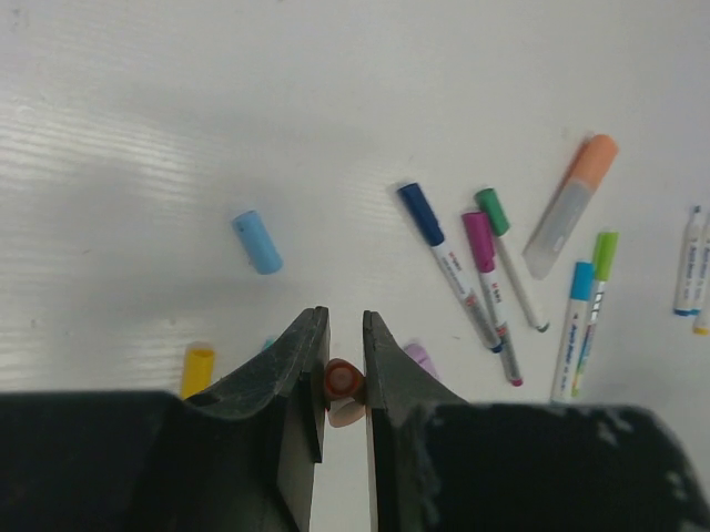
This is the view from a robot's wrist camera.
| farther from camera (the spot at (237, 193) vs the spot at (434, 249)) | the spot at (434, 249) |
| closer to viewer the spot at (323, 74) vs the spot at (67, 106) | the spot at (67, 106) |
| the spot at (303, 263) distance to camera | 0.228 m |
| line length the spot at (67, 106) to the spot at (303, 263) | 0.120 m |
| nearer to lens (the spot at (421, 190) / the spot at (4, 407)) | the spot at (4, 407) |
